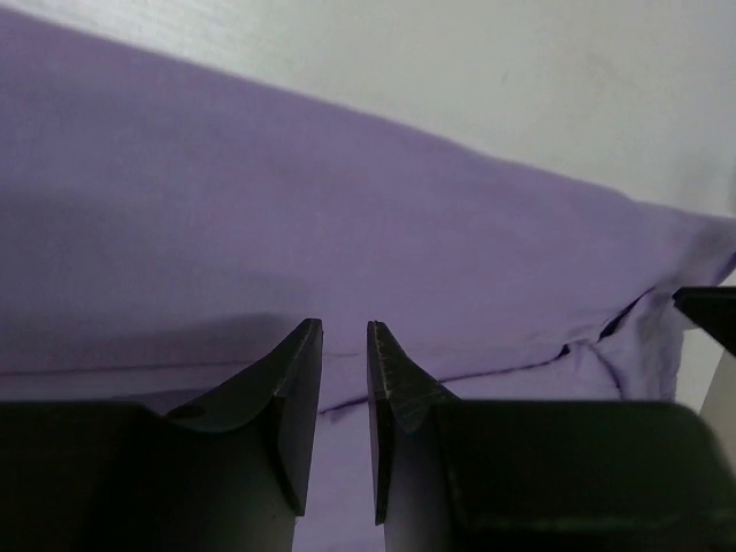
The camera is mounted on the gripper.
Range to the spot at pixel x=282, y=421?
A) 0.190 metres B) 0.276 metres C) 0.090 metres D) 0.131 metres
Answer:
C
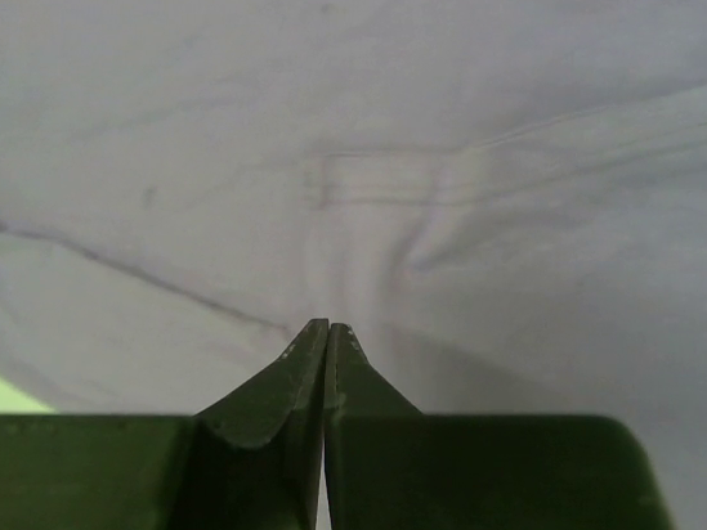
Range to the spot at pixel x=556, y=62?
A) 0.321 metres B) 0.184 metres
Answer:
B
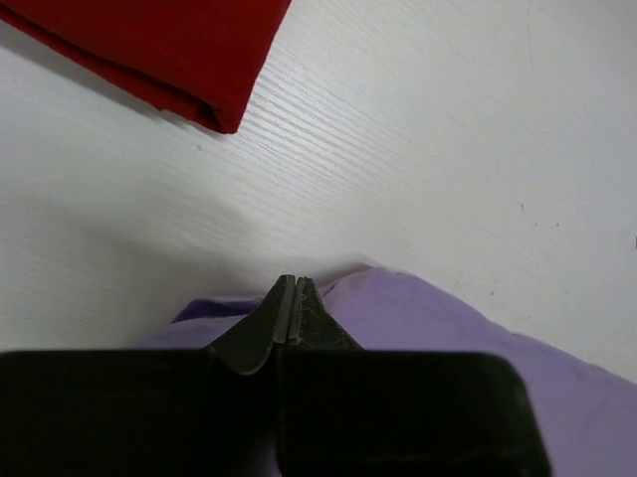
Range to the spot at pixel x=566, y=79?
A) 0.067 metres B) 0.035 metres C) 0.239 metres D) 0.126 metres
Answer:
C
